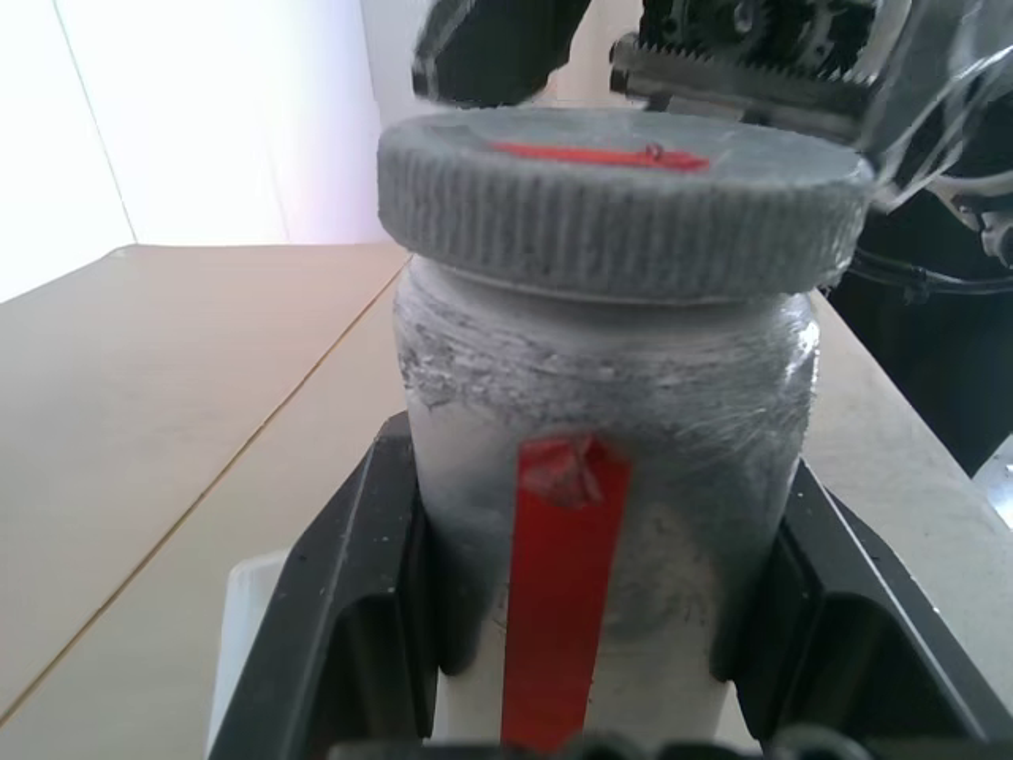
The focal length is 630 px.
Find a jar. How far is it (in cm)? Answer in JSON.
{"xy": [602, 477], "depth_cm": 5.5}
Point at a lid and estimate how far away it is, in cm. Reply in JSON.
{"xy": [621, 197], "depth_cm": 5.0}
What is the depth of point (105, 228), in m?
0.794
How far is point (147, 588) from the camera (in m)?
0.278
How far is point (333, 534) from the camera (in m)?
0.065
